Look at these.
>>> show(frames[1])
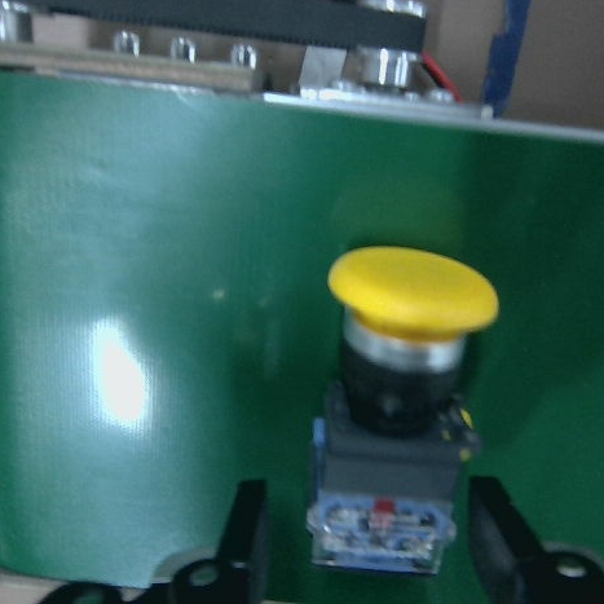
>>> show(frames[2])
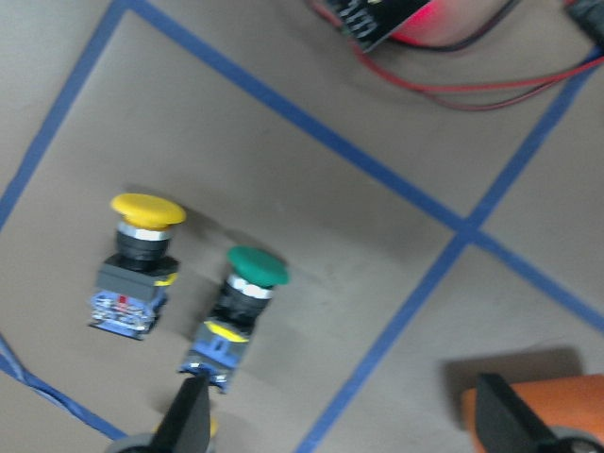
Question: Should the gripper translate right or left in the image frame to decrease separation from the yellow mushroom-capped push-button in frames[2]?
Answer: left

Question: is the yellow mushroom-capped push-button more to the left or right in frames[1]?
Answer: right

